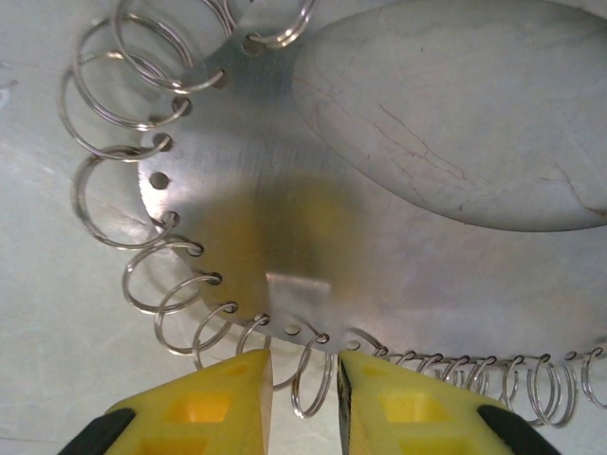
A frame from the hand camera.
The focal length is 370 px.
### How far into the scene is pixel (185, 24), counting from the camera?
~7.9 centimeters

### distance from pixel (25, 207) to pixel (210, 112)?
~5.1 centimeters

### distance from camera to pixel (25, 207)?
~8.9 centimeters

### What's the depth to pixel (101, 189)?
~9.0 centimeters

